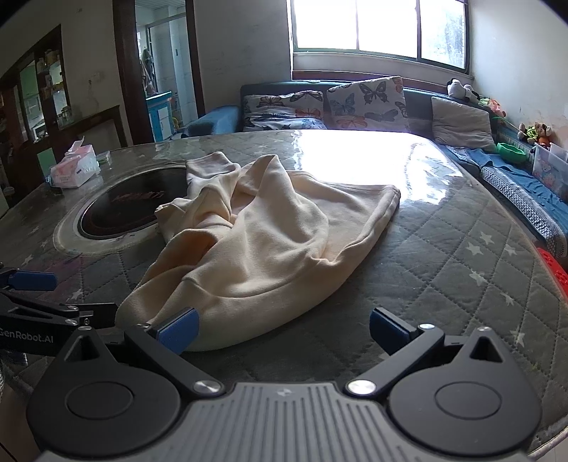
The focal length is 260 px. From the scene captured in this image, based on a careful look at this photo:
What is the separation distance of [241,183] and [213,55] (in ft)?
7.017

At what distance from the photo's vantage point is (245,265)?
206mm

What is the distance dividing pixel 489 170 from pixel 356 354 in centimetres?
173.5

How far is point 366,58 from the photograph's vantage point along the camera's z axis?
2.116 m

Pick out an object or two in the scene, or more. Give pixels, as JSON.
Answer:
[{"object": "red stool", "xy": [554, 270]}]

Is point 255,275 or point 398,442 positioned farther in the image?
point 255,275

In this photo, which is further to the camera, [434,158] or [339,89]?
[339,89]

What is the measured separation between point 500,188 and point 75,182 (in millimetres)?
1912

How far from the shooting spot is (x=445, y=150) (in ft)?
4.928

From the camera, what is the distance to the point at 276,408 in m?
0.051

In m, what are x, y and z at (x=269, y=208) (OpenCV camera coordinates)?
(-0.016, -0.040, 0.283)

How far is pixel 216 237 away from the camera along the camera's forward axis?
7.58 inches

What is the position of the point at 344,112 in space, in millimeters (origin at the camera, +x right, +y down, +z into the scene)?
(449, -999, 1766)

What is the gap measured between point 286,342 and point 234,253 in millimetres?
76

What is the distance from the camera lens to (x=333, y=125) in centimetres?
181.4

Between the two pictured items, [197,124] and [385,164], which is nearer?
[385,164]

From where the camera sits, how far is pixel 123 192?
42.1 centimetres

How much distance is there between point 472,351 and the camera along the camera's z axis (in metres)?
0.061
